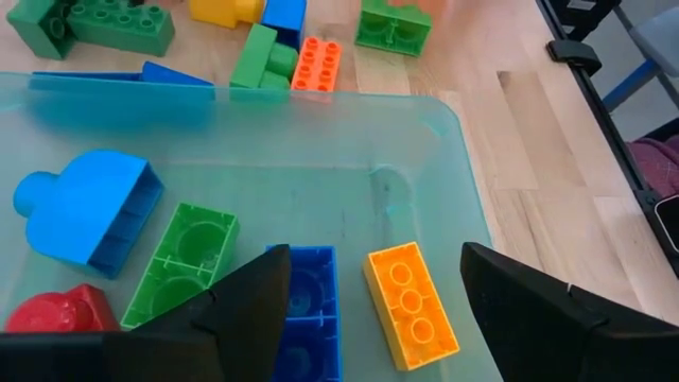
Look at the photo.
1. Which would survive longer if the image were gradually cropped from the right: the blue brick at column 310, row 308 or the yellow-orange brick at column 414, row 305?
the blue brick
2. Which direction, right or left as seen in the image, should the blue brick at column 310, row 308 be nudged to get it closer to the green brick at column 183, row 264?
left
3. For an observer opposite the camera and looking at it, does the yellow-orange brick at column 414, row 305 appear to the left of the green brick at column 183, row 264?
yes
